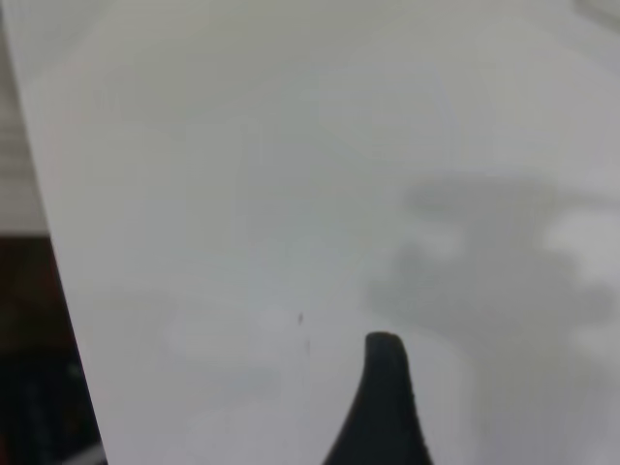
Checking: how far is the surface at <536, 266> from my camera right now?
Approx. 412 mm.
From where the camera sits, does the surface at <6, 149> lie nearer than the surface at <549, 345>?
No.
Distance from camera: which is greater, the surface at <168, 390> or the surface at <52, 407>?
The surface at <52, 407>.
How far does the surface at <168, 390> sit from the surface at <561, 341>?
Approx. 316 mm.
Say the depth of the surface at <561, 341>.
Approx. 407 mm.
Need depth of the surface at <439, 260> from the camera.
Approx. 433 mm.
